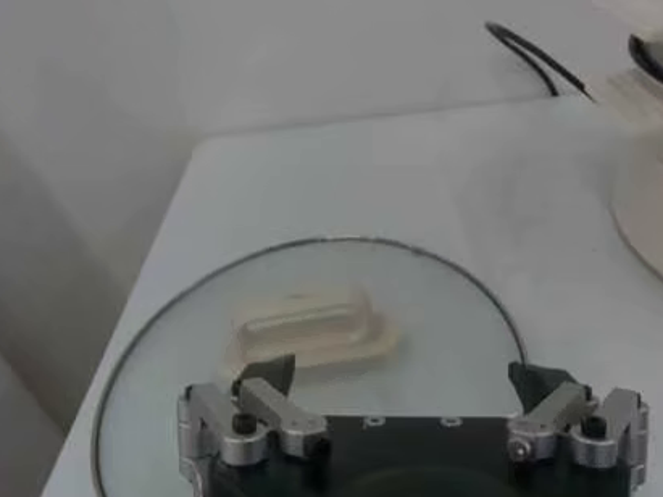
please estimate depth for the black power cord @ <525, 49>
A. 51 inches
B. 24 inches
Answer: B
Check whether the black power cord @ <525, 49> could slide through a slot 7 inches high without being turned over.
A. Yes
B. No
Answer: A
